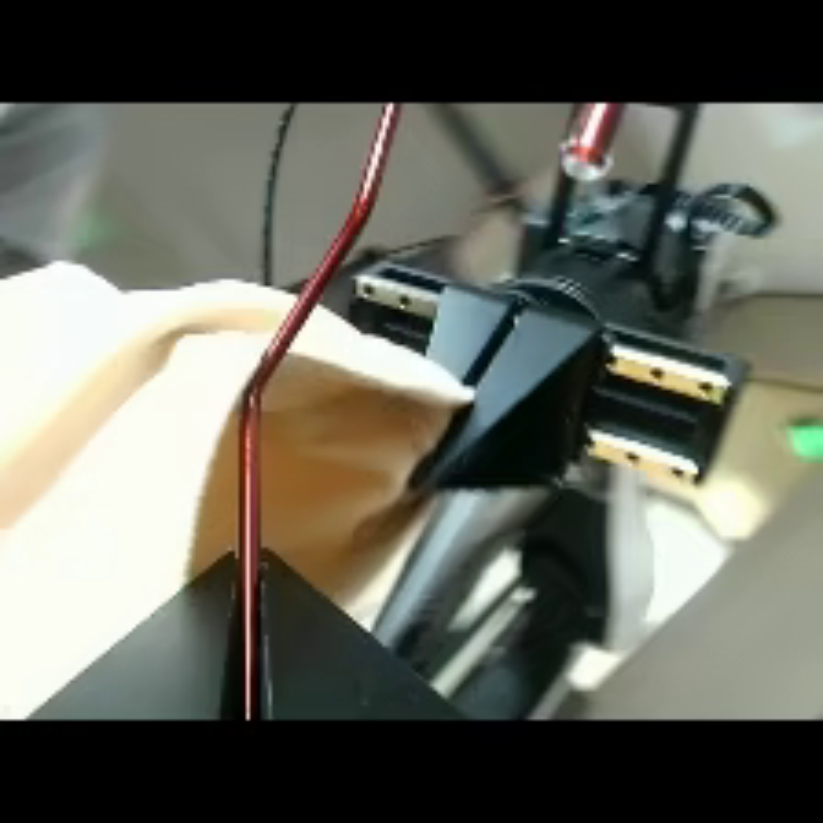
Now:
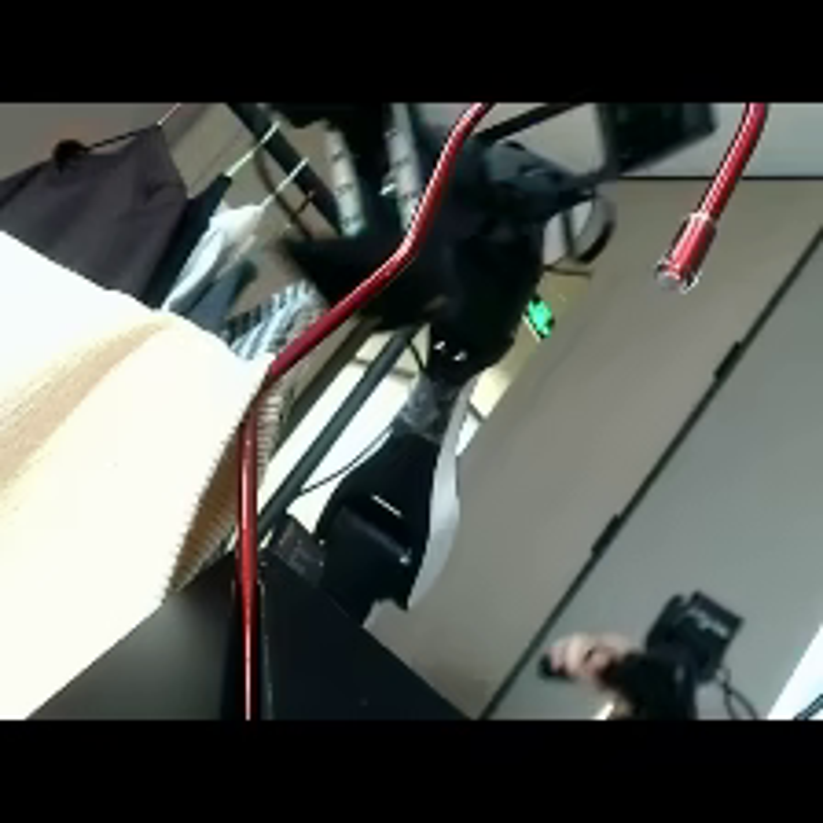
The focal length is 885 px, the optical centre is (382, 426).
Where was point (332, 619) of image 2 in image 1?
on the gripper
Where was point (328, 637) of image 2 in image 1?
on the gripper
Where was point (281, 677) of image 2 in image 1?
on the gripper
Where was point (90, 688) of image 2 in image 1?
on the gripper
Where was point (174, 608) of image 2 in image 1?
on the gripper
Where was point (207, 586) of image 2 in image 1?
on the gripper
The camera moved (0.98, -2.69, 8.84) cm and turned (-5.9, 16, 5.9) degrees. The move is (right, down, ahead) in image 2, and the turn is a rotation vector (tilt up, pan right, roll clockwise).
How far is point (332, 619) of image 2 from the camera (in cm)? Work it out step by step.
Match in image 1: it moves with the camera, so can't triangulate
Estimated depth ~ 12.6 cm
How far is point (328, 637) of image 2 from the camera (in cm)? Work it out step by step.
Match in image 1: it moves with the camera, so can't triangulate
Estimated depth ~ 12.2 cm
